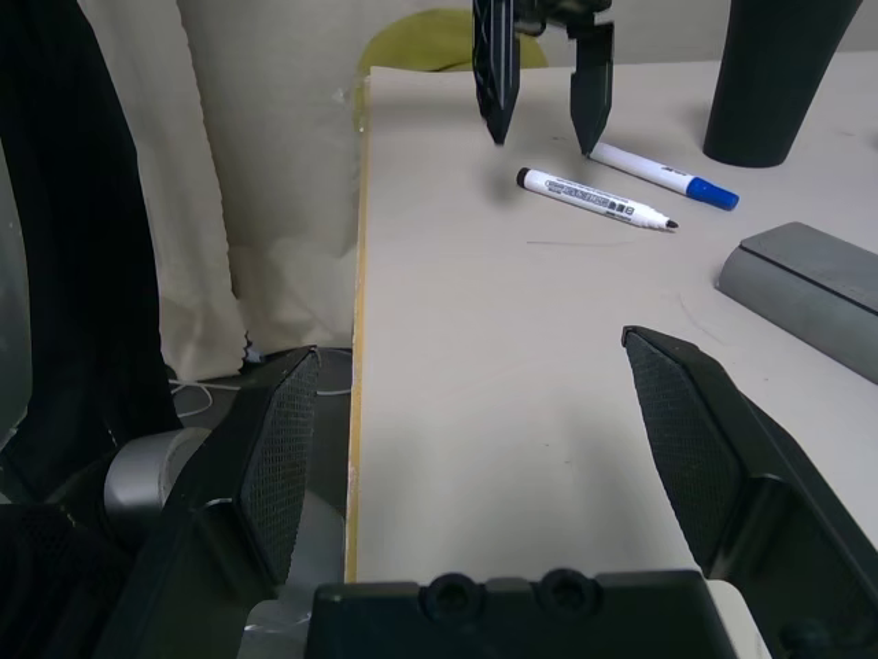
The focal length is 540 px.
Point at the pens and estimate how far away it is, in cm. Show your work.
Position in the image: (596, 201)
Edges: (517, 175), (676, 227)
Size in the image = √((676 − 517)² + (227 − 175)²) = 167 px
Actual size ≈ 11.7 cm
Depth = focal length × actual size / size in the image = 540 × 11.7 / 167 = 37.8 cm
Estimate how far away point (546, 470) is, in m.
0.20
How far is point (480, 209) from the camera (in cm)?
36.9
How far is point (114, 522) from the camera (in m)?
0.35
